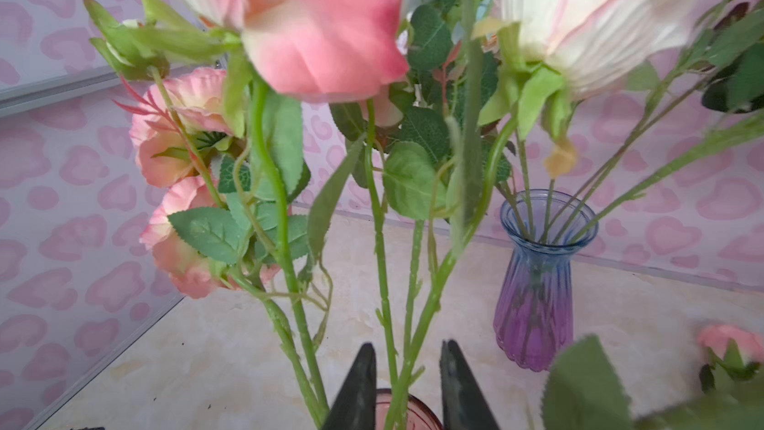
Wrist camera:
- To put the purple vase at (535, 303) where the green stem at (267, 164) is, should it go right or left in the photo?
= left
- do the fingertips undershoot the purple vase at (535, 303) when the gripper goes 11 cm forward?
= Yes
- In the image, should the purple vase at (535, 303) move up or down to reach the green stem at (267, 164)?
= up
- Destination is the purple vase at (535, 303). Moving the green stem at (267, 164) there: closer to the camera or farther from the camera?
= farther
